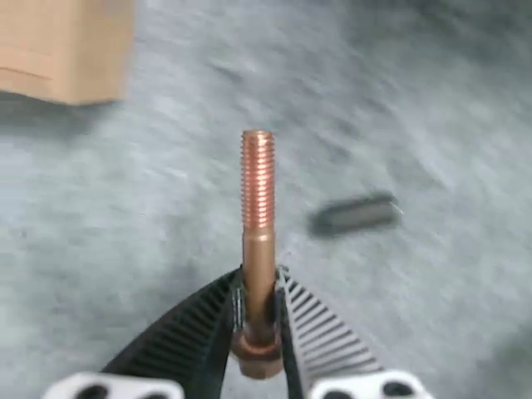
### From end to end, how long is the spare sleeve? Use a full sentence.
The estimated length of the spare sleeve is 0.047 meters.

### For my depth test, please say which of the copper bolt and the spare sleeve is the farther object. Use a full sentence.
As for the copper bolt and the spare sleeve, the farther away is the spare sleeve.

